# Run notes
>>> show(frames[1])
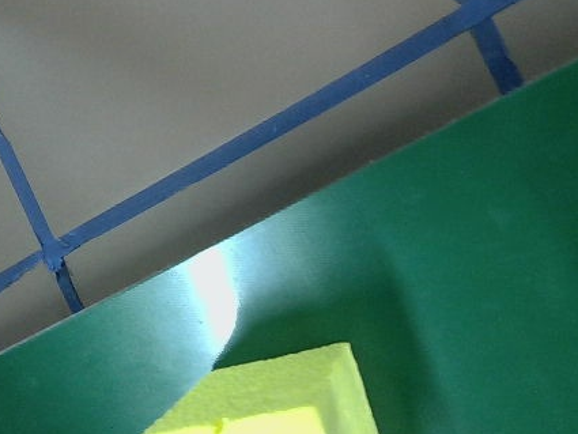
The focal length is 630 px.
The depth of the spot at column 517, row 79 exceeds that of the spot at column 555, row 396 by 2.2 inches.
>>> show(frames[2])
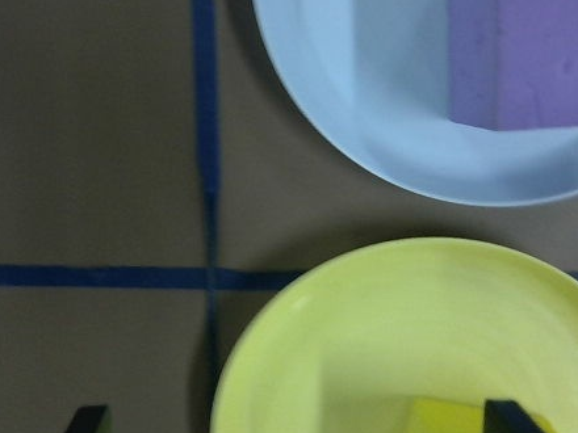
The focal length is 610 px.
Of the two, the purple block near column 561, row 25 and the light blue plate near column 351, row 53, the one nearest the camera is the purple block.
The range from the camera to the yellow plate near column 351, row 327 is 10.6 inches.
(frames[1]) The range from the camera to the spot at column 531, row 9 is 10.3 inches.
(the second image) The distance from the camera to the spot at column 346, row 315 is 10.5 inches.
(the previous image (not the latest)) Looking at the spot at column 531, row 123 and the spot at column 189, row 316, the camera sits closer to the spot at column 531, row 123.
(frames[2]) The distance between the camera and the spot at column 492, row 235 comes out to 10.4 inches.
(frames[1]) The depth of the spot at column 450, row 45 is 10.6 inches.
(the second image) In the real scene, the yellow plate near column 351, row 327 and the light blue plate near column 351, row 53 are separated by 4.6 inches, point to point.
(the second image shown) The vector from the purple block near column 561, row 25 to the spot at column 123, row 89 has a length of 6.6 inches.
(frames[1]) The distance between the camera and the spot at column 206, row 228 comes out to 12.1 inches.
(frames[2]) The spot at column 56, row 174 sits 10.4 inches from the camera.
